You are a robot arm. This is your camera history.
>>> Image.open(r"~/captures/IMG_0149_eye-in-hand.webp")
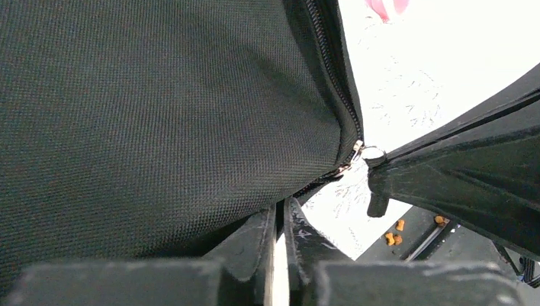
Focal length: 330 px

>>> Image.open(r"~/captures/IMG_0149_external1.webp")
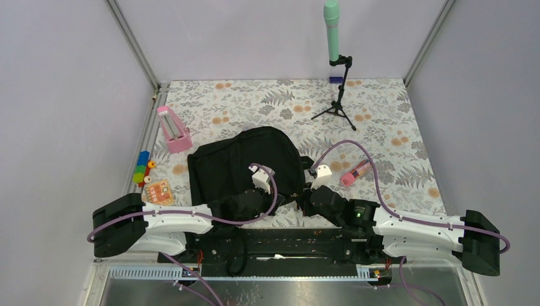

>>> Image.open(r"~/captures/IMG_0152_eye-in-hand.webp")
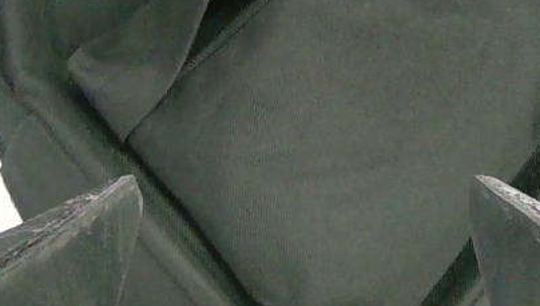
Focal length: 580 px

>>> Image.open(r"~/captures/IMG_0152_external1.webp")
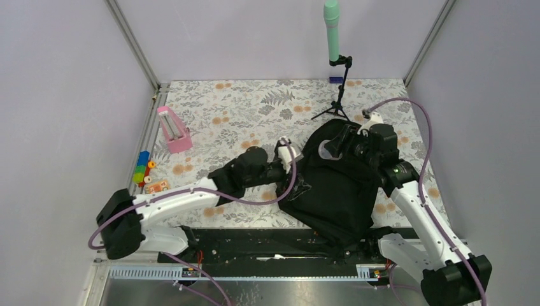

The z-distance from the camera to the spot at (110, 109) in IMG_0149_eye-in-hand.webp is 12.5 cm.
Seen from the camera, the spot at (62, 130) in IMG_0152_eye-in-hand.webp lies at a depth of 24.9 cm.
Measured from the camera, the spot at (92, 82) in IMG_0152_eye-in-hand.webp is 25.1 cm away.
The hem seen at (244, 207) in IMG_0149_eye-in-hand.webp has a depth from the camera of 12.1 cm.
